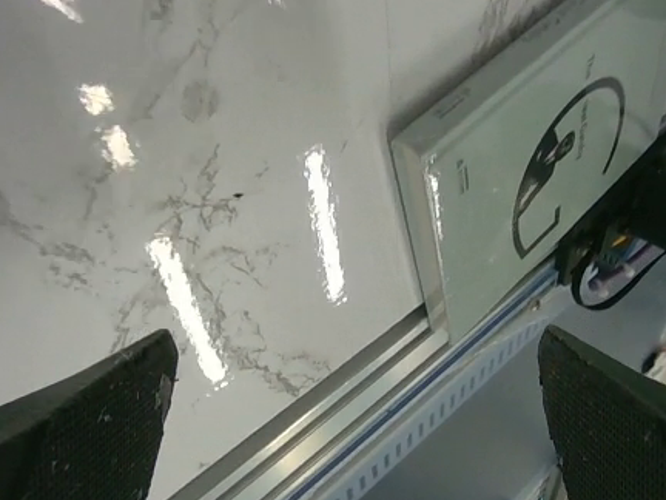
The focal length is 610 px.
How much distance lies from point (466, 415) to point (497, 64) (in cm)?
29.7

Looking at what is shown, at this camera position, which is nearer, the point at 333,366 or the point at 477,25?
the point at 477,25

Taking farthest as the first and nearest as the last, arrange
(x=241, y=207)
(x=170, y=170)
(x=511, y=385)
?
(x=511, y=385) > (x=241, y=207) > (x=170, y=170)

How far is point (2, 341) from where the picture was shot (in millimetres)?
180

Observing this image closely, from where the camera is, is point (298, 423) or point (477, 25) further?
point (298, 423)

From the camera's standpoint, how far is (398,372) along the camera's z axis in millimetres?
355

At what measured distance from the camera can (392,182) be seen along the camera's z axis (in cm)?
26.7

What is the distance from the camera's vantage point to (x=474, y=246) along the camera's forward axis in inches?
11.90

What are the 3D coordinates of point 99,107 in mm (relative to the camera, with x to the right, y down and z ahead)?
(-63, -38, 165)

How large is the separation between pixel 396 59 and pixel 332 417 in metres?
0.194

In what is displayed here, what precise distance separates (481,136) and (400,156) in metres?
0.038

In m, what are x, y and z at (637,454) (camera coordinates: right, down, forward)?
(0.047, 0.031, 0.089)

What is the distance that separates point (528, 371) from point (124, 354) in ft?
1.491

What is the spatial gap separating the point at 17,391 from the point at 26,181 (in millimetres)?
71

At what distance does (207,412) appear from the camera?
259 millimetres

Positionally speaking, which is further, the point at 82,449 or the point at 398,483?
the point at 398,483

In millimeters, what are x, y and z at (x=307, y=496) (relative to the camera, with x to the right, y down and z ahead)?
(-14, 142, 346)

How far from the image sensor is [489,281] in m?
0.337

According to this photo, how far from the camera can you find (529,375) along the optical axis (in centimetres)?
52.6

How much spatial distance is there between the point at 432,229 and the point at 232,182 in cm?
10.3

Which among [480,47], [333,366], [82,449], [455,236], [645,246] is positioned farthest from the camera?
[645,246]

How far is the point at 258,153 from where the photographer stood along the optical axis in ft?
0.683

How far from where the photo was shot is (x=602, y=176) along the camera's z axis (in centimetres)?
37.1
